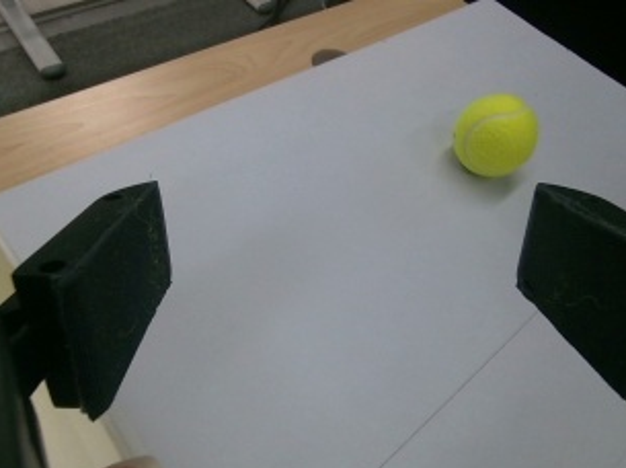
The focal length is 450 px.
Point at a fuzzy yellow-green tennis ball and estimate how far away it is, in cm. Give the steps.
Position in the image: (495, 126)
Edges: (454, 135), (536, 135)
Size in the image = 536 - 454 = 82 px
Real size ≈ 6.2 cm
Distance from the camera = focal length · real size / size in the image = 450 · 6.2 / 82 = 34.0 cm
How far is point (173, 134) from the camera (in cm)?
36.9
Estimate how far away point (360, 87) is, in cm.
43.5
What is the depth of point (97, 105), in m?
0.41
